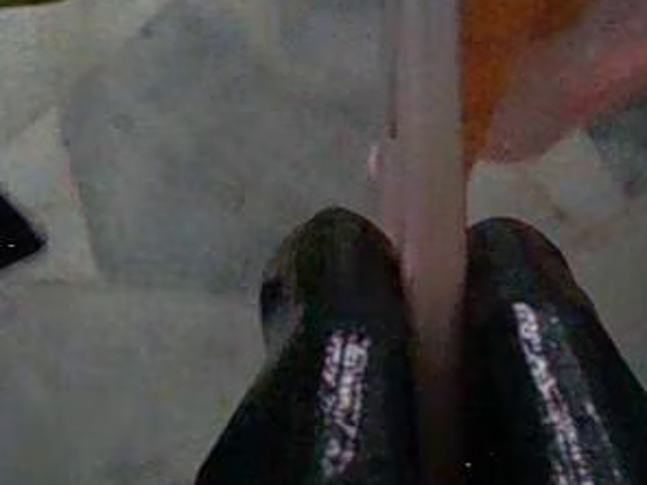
Quick check: how far is the point at (x=313, y=180) from the point at (x=77, y=276)? Measure in cm. -> Looks like 21.0 cm.
The point at (x=390, y=339) and the point at (x=162, y=339): distance? Measure in cm. -> My estimate is 65.4 cm.
What depth does the camera see the point at (x=77, y=276) at? Measure in cm. -> 71.8 cm, roughly.
